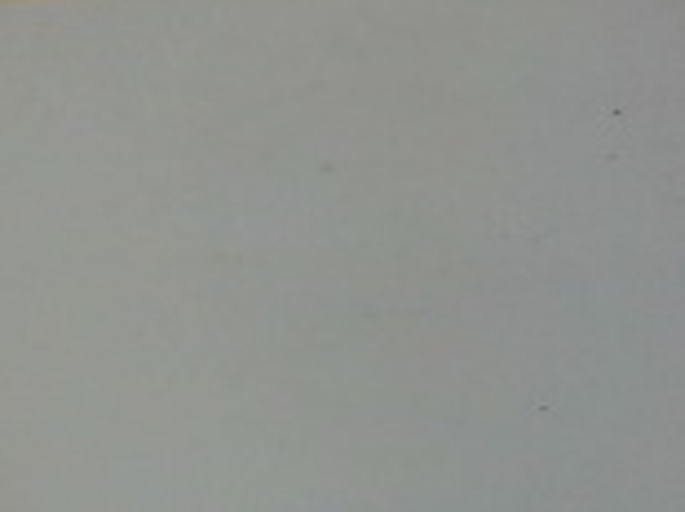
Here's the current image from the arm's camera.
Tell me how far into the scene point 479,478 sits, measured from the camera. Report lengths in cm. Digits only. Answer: 23.0
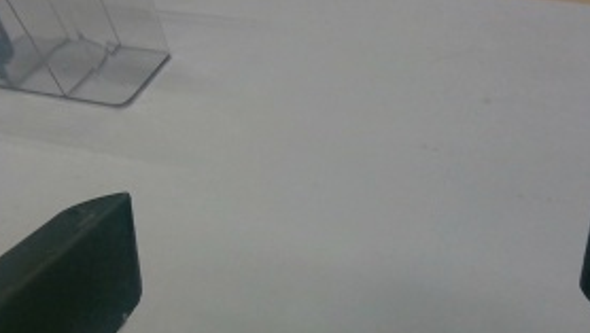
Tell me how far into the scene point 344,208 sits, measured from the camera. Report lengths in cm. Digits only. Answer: 21.0
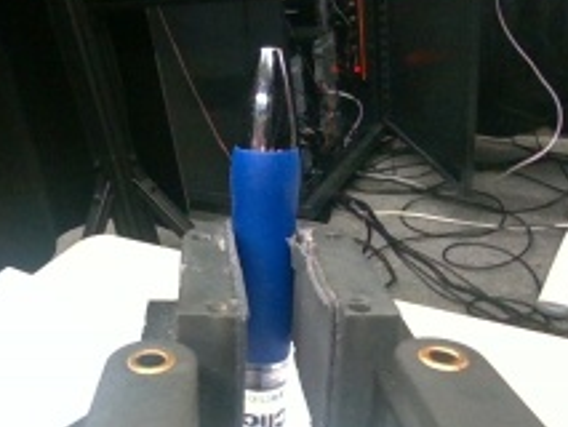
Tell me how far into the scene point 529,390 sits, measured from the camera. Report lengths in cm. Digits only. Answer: 32.5
